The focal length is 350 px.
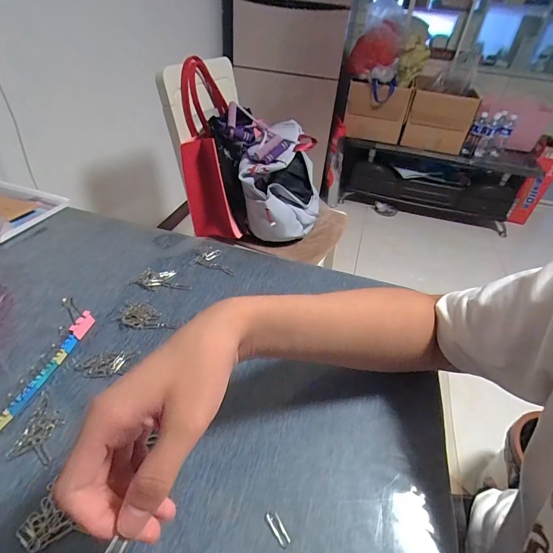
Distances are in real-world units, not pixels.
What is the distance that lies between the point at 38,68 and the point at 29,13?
0.183 metres

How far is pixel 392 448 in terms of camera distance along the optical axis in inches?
13.27

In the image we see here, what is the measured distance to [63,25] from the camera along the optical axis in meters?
1.307

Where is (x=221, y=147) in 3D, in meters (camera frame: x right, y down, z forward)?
(-0.170, -0.399, 1.075)

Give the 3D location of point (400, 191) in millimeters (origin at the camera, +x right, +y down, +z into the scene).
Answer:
(865, -595, 2433)

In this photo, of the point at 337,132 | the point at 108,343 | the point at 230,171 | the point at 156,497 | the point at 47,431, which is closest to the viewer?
the point at 156,497

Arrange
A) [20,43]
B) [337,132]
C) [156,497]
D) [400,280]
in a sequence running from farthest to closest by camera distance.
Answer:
[400,280] → [337,132] → [20,43] → [156,497]

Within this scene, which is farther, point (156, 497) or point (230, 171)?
point (230, 171)

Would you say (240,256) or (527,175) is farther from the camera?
(527,175)

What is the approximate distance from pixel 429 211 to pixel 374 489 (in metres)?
2.461

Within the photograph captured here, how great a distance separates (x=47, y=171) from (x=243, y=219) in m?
1.081

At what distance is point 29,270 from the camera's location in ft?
1.644

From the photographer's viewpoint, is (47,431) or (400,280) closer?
(47,431)

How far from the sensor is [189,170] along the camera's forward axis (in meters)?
1.014

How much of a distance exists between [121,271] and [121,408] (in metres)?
0.348

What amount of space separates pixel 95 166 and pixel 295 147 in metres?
1.067

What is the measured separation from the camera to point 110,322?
0.434 meters

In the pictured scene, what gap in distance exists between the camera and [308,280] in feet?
1.746

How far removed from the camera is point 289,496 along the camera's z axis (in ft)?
0.976

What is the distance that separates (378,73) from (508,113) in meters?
0.879

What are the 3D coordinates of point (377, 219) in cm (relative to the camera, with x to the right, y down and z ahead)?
(72.1, -41.0, 248.9)

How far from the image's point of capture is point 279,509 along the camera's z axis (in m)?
0.290

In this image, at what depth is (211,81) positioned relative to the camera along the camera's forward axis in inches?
44.12
